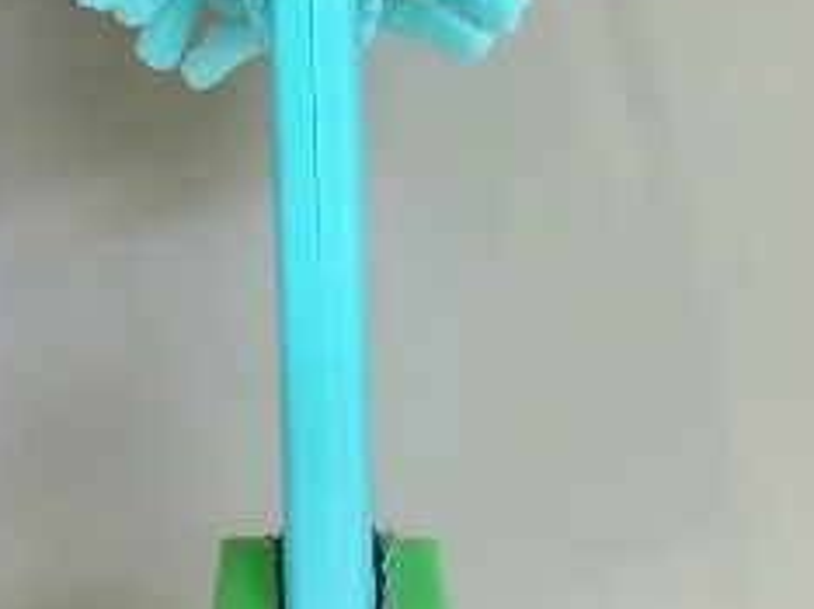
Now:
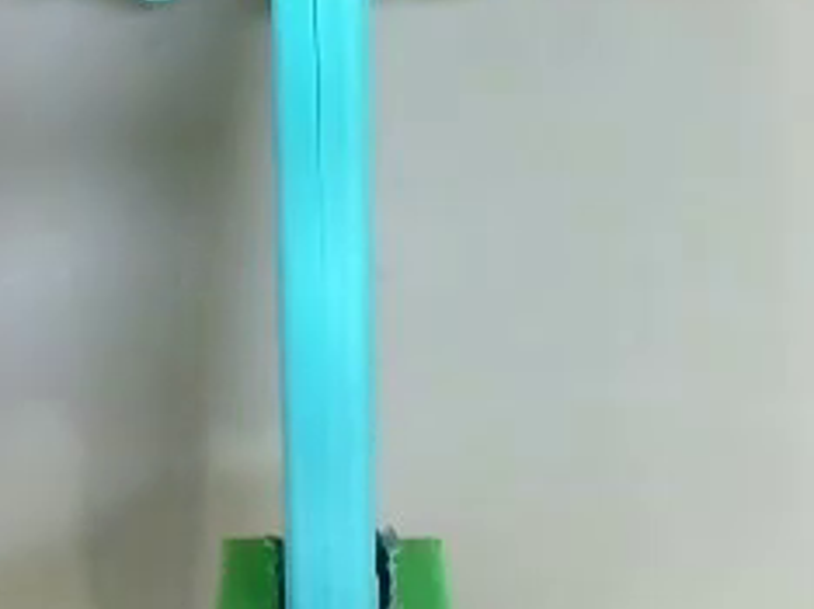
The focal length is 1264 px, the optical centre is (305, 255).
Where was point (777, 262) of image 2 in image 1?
[555, 61]
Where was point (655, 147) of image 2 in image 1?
out of view
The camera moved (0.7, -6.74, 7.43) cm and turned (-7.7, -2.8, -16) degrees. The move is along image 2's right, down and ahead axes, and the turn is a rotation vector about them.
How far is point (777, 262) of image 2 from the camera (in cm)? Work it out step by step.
Same point in image 1: (555, 61)
Lens distortion: too large to triangulate
Depth ≈ 21.7 cm
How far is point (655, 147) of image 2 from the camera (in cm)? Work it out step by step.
Same point in image 1: out of view, so can't triangulate
Depth ≈ 20.9 cm
